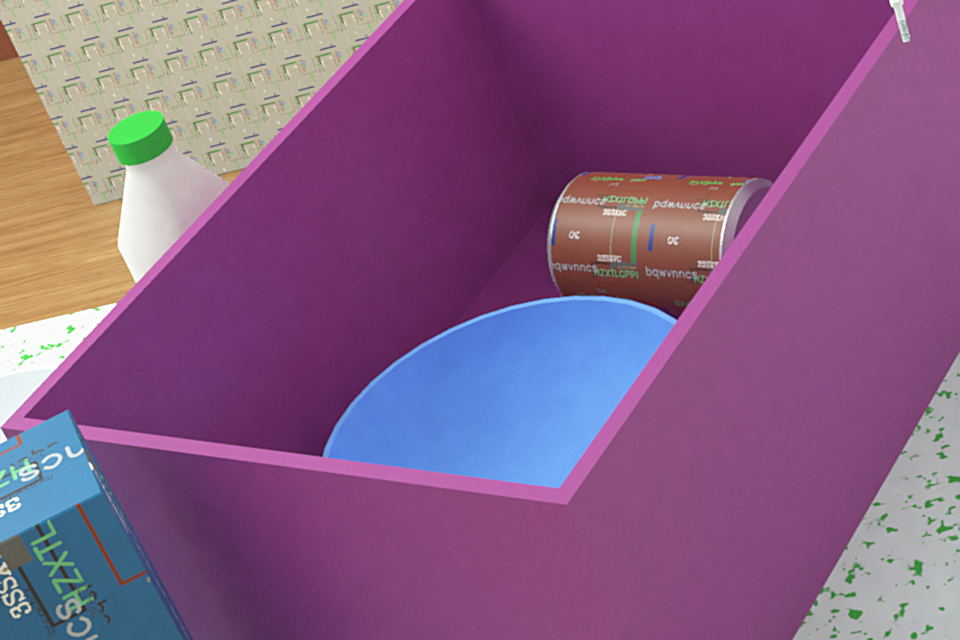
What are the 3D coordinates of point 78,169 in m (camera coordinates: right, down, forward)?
(-0.582, -0.218, 3.434)

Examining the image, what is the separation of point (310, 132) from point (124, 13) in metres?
2.147

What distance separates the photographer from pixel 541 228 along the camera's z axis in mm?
1354

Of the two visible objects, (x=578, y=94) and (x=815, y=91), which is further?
(x=578, y=94)

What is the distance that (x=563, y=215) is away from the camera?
4.013ft

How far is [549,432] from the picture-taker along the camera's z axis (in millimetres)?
1180

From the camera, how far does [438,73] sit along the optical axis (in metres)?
1.275

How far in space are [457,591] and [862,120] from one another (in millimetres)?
283

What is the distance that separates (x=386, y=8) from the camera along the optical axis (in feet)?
10.612

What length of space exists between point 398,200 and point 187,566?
0.288m

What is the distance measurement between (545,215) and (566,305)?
19.7cm

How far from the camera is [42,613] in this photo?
36.94 inches

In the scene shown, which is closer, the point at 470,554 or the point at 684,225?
the point at 470,554

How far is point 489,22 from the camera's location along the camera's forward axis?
4.259 feet

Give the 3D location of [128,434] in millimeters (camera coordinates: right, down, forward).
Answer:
(-149, 49, 1006)

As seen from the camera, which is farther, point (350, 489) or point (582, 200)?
point (582, 200)

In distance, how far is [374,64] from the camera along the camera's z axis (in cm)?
122.9
